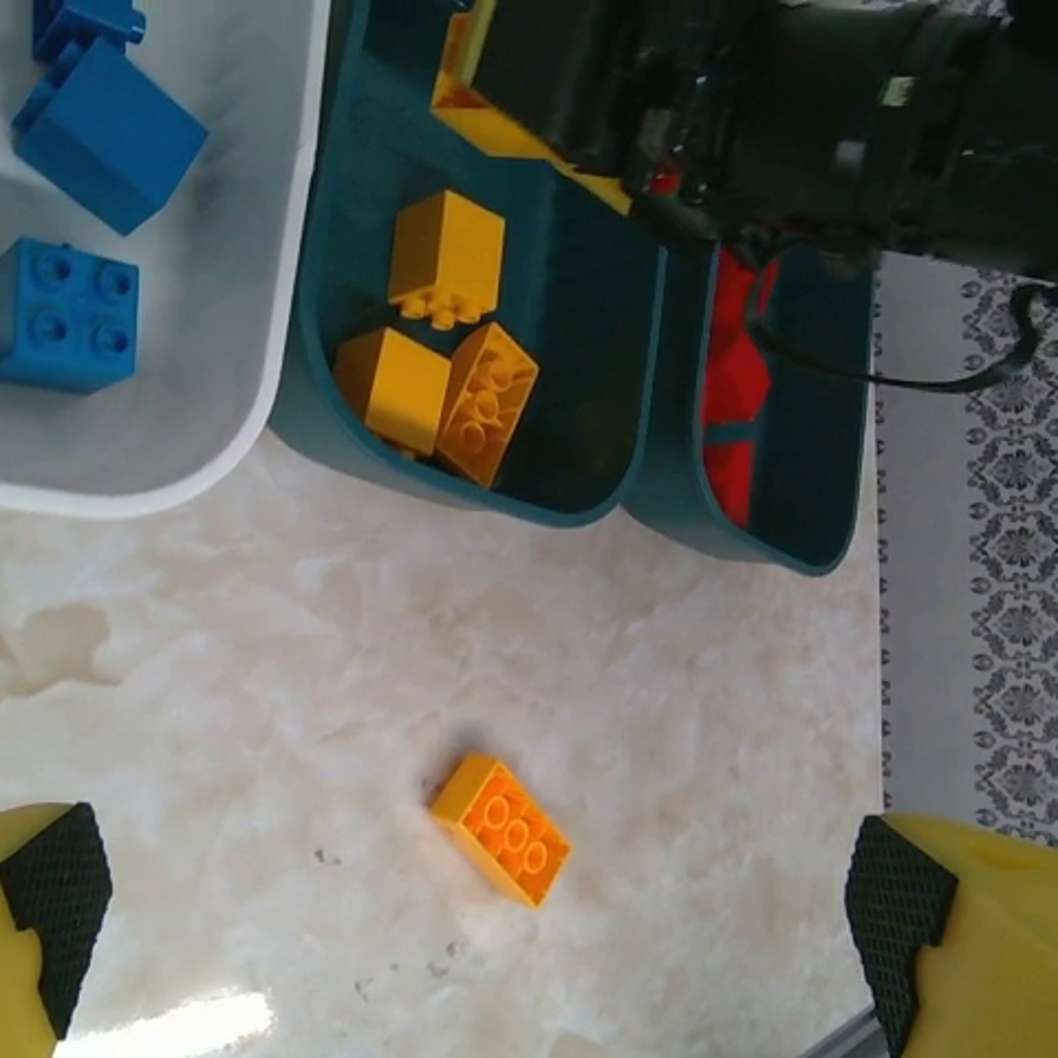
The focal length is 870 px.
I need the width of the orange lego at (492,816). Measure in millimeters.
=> About 35 mm across.
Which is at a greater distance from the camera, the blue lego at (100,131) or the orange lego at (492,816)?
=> My answer is the orange lego.
